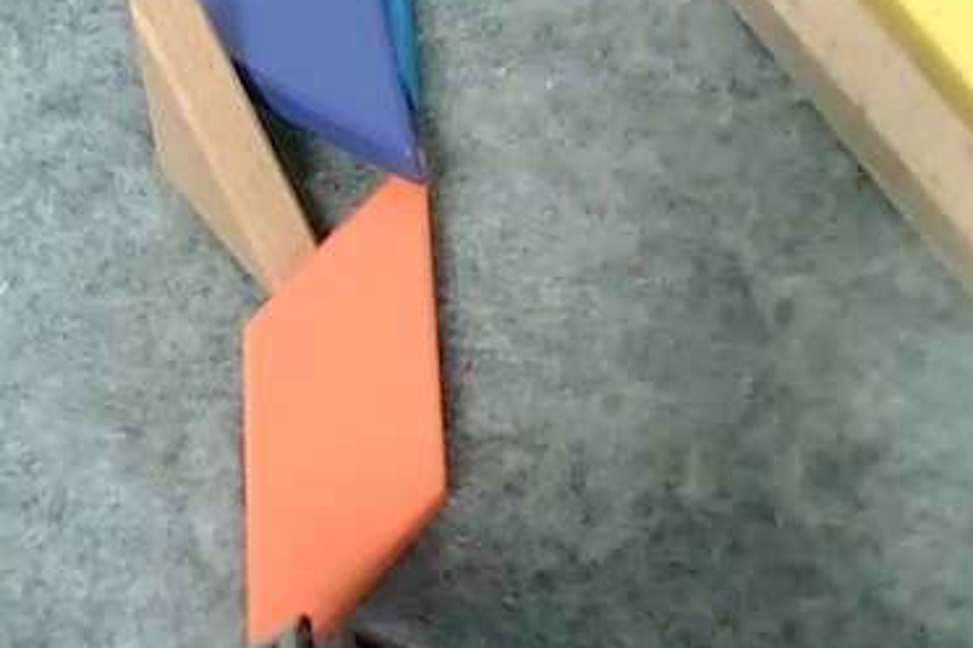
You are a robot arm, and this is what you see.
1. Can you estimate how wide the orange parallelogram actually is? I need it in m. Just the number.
0.024
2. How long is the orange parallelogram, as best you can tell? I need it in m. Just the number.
0.048
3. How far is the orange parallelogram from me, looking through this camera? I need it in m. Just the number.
0.140
